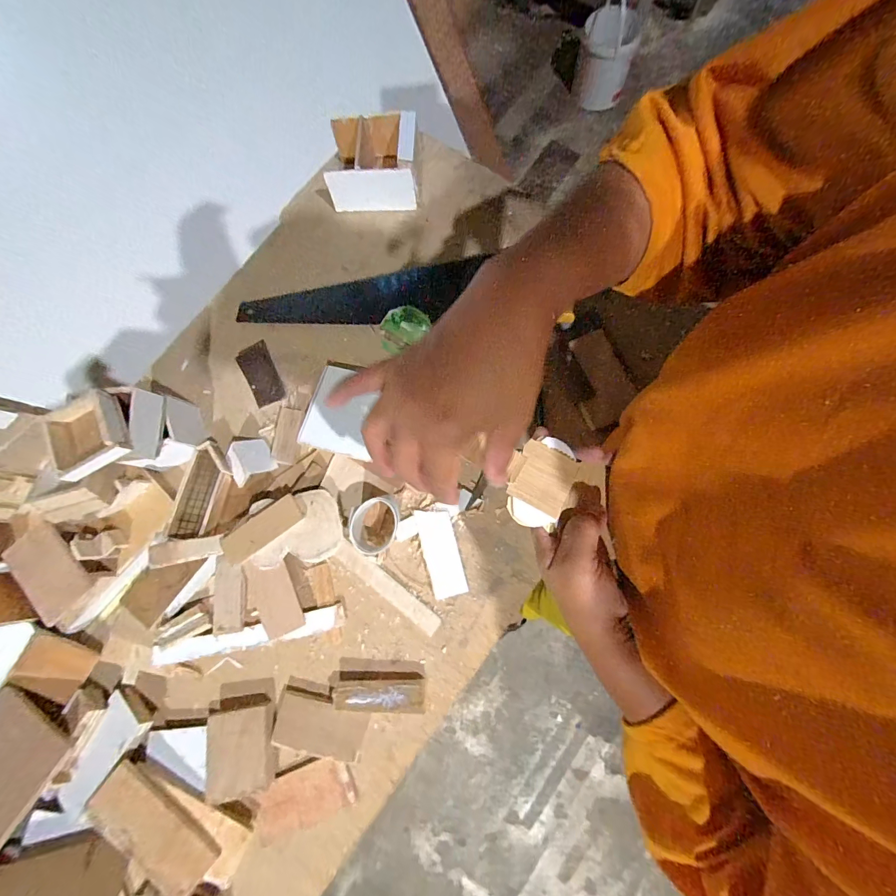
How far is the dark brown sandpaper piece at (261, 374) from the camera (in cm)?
48.4
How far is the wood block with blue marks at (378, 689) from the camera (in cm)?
39.5
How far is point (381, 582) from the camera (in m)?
0.415
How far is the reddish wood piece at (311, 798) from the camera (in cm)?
38.9
